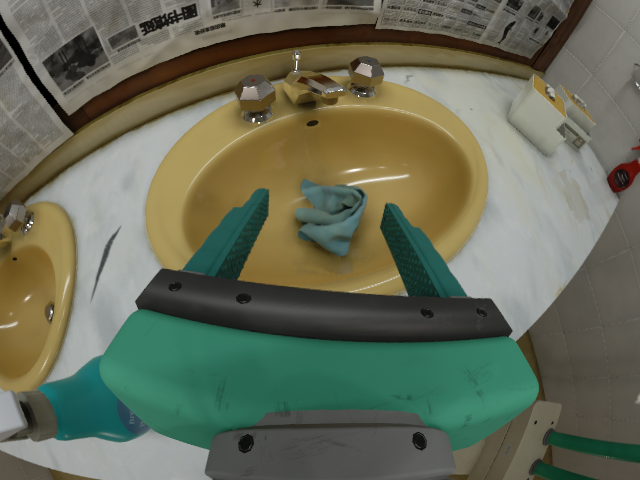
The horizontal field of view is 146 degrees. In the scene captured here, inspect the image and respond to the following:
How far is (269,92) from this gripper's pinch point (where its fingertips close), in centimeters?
20.7

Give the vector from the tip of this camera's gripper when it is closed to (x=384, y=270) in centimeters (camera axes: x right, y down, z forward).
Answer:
(6.7, 6.0, 6.5)

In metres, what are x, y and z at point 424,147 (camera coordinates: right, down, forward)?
(0.191, -0.169, 0.409)

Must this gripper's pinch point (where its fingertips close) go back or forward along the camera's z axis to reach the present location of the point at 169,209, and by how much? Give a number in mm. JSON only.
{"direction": "forward", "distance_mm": 71}

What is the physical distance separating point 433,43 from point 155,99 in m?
0.586

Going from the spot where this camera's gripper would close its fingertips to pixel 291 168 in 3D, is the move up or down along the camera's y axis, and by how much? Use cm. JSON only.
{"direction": "up", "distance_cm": 9.8}

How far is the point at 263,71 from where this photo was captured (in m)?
0.366

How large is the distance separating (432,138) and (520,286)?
11.32 inches

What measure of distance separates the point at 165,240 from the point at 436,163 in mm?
446

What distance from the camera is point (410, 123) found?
38.5 cm

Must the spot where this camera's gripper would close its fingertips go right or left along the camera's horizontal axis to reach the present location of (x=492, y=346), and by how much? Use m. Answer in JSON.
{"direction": "right", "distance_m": 0.049}

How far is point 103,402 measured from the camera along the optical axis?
109 millimetres

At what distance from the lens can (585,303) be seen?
0.649m

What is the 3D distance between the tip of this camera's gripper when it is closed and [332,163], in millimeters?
268

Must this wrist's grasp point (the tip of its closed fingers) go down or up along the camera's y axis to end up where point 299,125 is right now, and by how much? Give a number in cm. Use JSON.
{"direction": "up", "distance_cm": 15.4}

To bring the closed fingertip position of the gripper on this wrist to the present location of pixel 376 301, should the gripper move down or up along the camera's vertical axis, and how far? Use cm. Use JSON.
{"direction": "down", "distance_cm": 4.6}

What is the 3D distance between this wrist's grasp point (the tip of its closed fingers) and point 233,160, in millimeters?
208

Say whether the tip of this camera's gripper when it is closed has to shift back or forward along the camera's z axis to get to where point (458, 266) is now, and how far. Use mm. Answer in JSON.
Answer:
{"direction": "forward", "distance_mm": 83}

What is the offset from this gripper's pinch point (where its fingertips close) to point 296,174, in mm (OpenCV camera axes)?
(-47, -90, 226)

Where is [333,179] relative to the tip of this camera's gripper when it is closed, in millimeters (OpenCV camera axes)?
(20, -87, 251)
